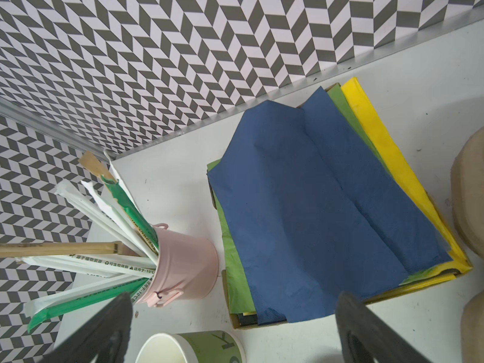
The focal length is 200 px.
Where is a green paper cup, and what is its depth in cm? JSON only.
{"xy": [201, 347], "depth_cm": 20.2}
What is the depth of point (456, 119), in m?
0.21
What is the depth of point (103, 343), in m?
0.07
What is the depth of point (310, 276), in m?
0.15
